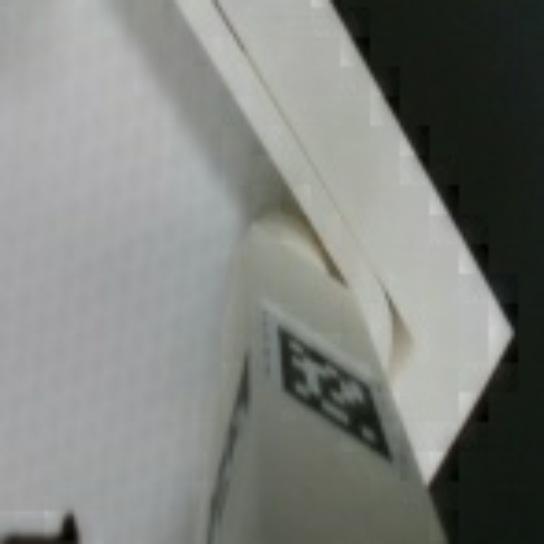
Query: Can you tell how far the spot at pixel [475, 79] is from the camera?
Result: Around 7.2 inches.
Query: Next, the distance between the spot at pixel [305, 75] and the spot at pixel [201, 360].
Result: Approximately 2.6 inches.
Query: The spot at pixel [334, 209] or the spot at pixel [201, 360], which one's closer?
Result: Closer: the spot at pixel [334, 209]
